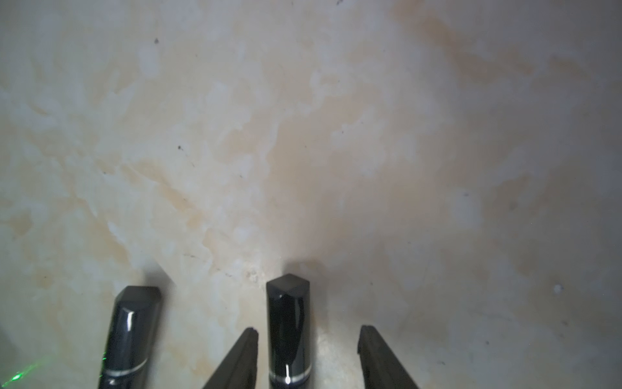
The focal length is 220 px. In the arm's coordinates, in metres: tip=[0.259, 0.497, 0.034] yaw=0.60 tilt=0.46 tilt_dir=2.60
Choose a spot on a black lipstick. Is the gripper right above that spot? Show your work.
Black lipstick: pixel (288, 330)
Going straight down, the gripper lands at: (310, 328)
Offset right in the image ≈ -0.008 m
Offset up in the image ≈ 0.001 m
Image right, in the arm's axes = (cos(yaw), sin(yaw)) = (cos(0.60), sin(0.60)) = (0.825, 0.565)
Image up, in the arm's axes = (-sin(yaw), cos(yaw)) = (-0.565, 0.825)
Move = offset right * image right + offset up * image up = -0.008 * (0.825, 0.565) + 0.001 * (-0.565, 0.825) = (-0.007, -0.004) m
Target = tip + move = (0.259, 0.497) + (-0.007, -0.004) = (0.252, 0.493) m
Length of the move = sqrt((-0.007)^2 + (-0.004)^2) = 0.008 m
Lined up (within 0.02 m)? 0.008 < 0.02, so yes
